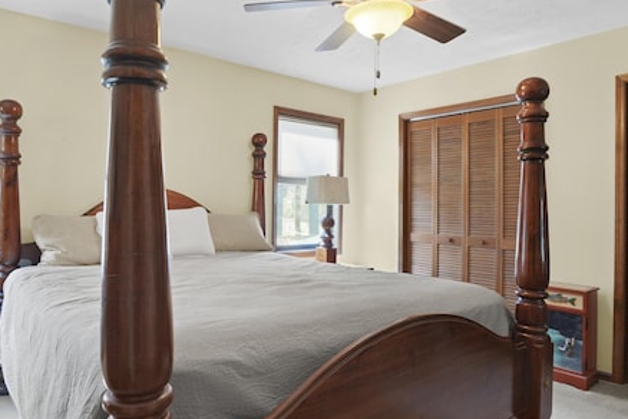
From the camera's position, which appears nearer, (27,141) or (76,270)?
(76,270)

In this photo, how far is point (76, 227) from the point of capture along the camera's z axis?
9.06ft

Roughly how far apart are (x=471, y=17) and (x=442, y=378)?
248cm

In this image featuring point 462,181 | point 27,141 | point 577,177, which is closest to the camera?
point 27,141

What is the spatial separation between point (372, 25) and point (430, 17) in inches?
15.0

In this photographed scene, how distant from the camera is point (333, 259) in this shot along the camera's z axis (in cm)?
416

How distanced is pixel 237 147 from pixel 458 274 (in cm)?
238

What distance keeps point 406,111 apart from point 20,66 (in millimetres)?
3425

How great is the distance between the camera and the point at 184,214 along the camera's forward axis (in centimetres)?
323

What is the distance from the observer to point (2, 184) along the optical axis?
8.61ft

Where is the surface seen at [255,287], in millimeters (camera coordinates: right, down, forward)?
(-262, 347, 1924)

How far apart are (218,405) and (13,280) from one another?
1.89m

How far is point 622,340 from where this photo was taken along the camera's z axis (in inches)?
128

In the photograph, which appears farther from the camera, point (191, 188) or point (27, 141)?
point (191, 188)

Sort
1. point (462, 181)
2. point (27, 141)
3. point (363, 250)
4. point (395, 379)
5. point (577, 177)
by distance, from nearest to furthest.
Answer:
point (395, 379) < point (27, 141) < point (577, 177) < point (462, 181) < point (363, 250)

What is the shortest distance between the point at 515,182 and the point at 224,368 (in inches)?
133

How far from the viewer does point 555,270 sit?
360 centimetres

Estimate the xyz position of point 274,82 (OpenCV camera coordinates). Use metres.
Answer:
(-0.40, -1.25, 4.29)

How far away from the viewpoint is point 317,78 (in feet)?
14.6

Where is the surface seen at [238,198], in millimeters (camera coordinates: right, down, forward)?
(-711, -99, 4030)

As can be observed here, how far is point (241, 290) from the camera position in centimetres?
185

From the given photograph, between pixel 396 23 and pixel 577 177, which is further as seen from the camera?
pixel 577 177

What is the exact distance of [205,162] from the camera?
3803mm
